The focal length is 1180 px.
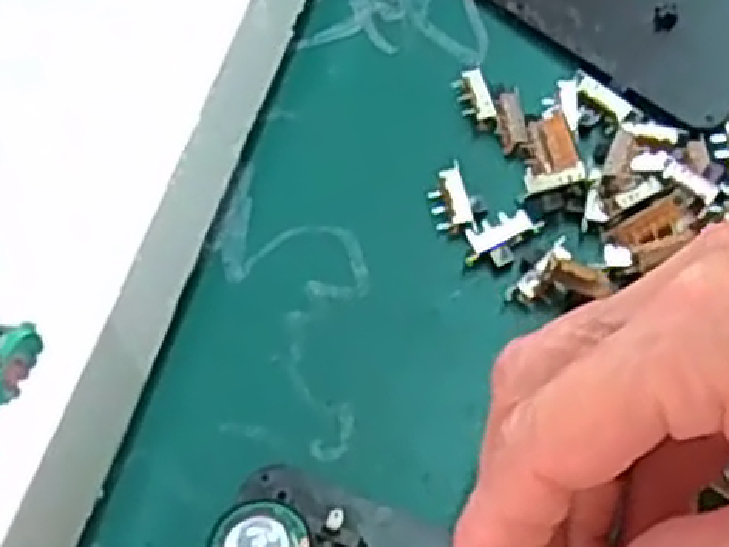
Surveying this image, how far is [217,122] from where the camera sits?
0.280 meters

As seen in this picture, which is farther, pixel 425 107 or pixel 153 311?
pixel 425 107

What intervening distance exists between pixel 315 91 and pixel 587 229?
3.39 inches

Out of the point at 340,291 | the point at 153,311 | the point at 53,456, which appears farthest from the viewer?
the point at 340,291

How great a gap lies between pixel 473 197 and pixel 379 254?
2.9 cm

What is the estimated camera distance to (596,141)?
0.306m

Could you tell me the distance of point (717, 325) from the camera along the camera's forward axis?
0.605 ft

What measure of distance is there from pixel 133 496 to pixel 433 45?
0.146 meters

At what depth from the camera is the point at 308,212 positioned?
309 millimetres

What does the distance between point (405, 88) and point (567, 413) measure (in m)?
0.147

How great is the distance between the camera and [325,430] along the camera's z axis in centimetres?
28.1

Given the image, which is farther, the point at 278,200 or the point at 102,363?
the point at 278,200

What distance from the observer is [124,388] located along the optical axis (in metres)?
0.261

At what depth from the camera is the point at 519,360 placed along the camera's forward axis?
0.228 meters

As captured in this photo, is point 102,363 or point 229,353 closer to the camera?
point 102,363

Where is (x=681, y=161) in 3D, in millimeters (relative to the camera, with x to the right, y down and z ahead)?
(83, -29, 303)

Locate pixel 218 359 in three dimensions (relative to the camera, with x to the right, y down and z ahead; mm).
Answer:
(-35, 21, 289)

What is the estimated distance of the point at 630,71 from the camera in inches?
12.53

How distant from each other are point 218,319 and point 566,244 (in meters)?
0.089

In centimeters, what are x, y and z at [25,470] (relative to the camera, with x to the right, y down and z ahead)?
(-6.5, 3.8, 23.4)

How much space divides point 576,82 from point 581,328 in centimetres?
11.2

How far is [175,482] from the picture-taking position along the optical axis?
277 mm

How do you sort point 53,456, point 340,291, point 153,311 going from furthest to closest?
point 340,291 → point 153,311 → point 53,456
